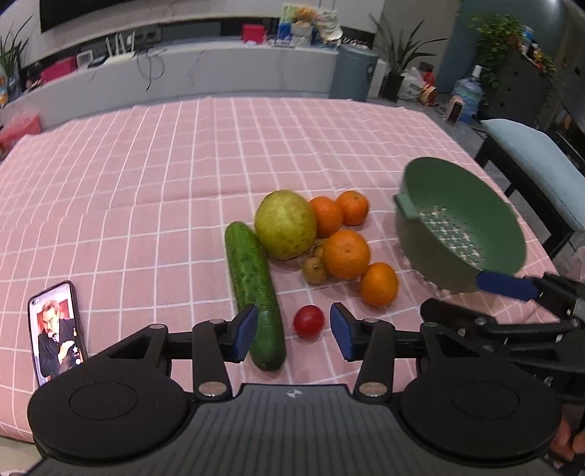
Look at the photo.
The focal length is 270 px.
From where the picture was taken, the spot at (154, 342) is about 8.1 centimeters away.
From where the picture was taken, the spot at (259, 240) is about 27.4 centimeters away.
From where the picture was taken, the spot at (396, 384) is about 22.3 centimeters away.
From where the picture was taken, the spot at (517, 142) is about 52.9 centimeters away.
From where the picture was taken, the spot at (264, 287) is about 23.3 centimeters away.
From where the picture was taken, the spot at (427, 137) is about 56.5 centimeters away.
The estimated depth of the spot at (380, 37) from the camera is 156.0 centimeters.
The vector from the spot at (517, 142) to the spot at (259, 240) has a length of 75.4 centimeters.
